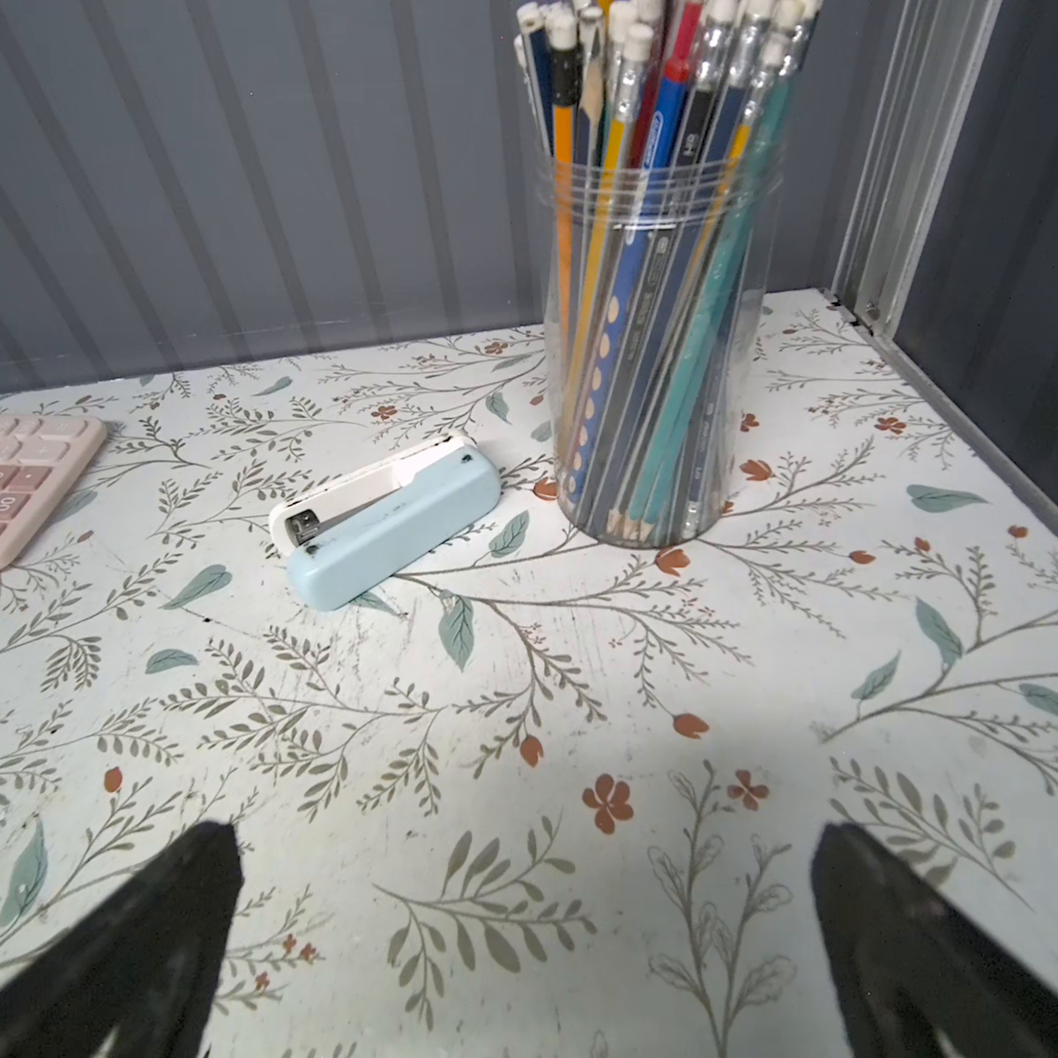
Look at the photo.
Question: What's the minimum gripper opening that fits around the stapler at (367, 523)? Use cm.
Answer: roughly 4.9 cm

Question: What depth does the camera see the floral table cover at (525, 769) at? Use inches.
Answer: 8.1 in from the camera.

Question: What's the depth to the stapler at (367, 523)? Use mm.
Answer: Approximately 260 mm.

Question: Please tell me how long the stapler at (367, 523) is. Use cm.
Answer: It's about 10.0 cm long.

